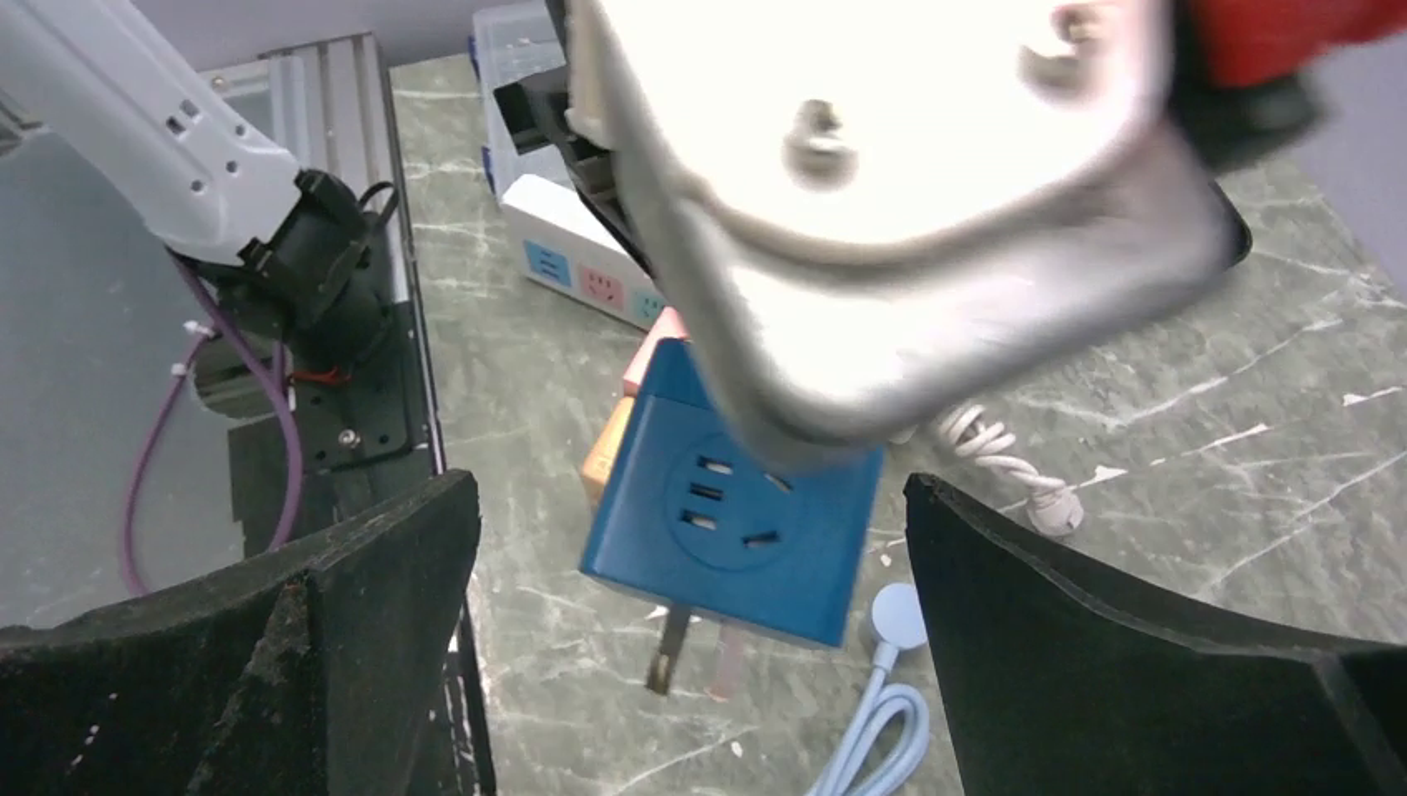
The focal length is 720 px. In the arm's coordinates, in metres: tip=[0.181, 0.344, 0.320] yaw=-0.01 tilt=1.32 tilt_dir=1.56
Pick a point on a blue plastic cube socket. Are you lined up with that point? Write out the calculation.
Blue plastic cube socket: pixel (725, 539)
Where the gripper would land if lowered vertically: (688, 485)
Error right in the image ≈ 0.008 m
Error up in the image ≈ -0.008 m
Image right, in the arm's axes = (cos(yaw), sin(yaw)) = (cos(-0.01), sin(-0.01)) = (1.000, -0.010)
Image up, in the arm's axes = (-sin(yaw), cos(yaw)) = (0.010, 1.000)
Move = error right * image right + error up * image up = 0.008 * (1.000, -0.010) + (-0.008) * (0.010, 1.000) = (0.008, -0.008) m
Goal = tip + move = (0.181, 0.344) + (0.008, -0.008) = (0.189, 0.336) m
Length of the move = sqrt(0.008^2 + (-0.008)^2) = 0.011 m
Lined up (within 0.02 m)? 0.011 < 0.02, so yes
